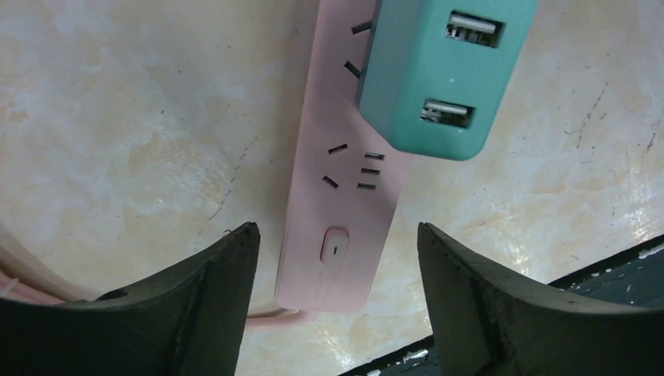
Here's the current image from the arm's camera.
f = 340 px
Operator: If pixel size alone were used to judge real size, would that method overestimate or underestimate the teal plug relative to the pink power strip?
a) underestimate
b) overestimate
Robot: b
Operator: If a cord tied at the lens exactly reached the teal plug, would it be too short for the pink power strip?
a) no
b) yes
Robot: b
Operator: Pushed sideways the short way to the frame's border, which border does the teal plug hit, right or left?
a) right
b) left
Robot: a
